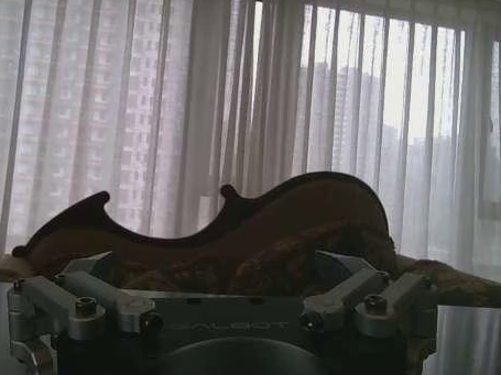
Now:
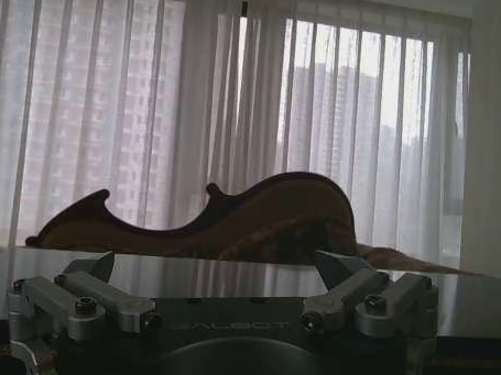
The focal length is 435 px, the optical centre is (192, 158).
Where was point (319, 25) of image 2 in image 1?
[342, 11]
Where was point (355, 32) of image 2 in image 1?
[381, 19]
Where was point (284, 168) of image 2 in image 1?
[304, 169]
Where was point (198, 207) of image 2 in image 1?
[210, 212]
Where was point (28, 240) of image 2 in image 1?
[15, 250]
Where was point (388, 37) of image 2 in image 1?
[417, 25]
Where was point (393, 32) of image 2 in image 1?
[423, 19]
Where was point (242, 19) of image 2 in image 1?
[258, 3]
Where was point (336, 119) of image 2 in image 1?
[361, 114]
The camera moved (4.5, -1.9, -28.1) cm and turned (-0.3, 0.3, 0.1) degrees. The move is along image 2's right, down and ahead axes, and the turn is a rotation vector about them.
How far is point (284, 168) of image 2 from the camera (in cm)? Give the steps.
In image 1: (304, 169)
Lens distortion: small
Without the rotation = (304, 169) rotated by (0.3, -0.3, -0.1) degrees = (302, 167)
Shift in x = 302 - 284 = 18 px
Pixels from centre = 302 - 192 = 110 px
Depth = (focal length · move right - pixels from centre · move ahead) / shift = (435 · 4.5 - 110 · (-28.1)) / 18 = (1957.5 - (-3091)) / 18 = 5048.5 / 18 = 280.5 cm
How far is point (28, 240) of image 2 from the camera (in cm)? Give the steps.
In image 1: (15, 250)
Lens distortion: small
Without the rotation = (15, 250) rotated by (0.3, -0.3, -0.1) degrees = (13, 248)
Shift in x = 13 - 28 = -15 px
Pixels from centre = 13 - 192 = -179 px
Depth = (focal length · move right - pixels from centre · move ahead) / shift = (435 · 4.5 - (-179) · (-28.1)) / (-15) = (1957.5 - 5029.9) / (-15) = -3072.4 / (-15) = 204.8 cm
